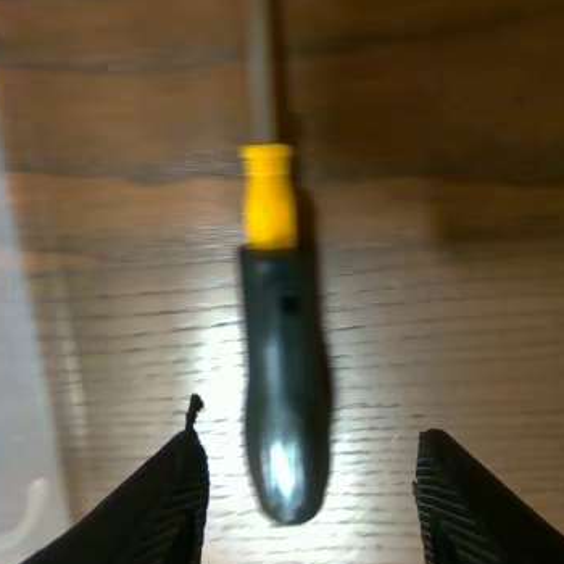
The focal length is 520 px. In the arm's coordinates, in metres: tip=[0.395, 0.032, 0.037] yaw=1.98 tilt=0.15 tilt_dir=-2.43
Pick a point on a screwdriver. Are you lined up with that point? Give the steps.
Screwdriver: at (287, 385)
Where the gripper would land: (316, 379)
Offset right in the image ≈ -0.007 m
Offset up in the image ≈ 0.000 m
Image right, in the arm's axes = (cos(yaw), sin(yaw)) = (cos(1.98), sin(1.98)) = (-0.398, 0.917)
Image up, in the arm's axes = (-sin(yaw), cos(yaw)) = (-0.917, -0.398)
Move = offset right · image right + offset up · image up = -0.007 · (-0.398, 0.917) + 0.000 · (-0.917, -0.398) = (0.003, -0.006) m
Target = tip + move = (0.395, 0.032) + (0.003, -0.006) = (0.398, 0.026) m
Distance to move = √(0.003² + (-0.006)²) = 0.007 m
Lined up (within 0.02 m)? 0.007 < 0.02, so yes
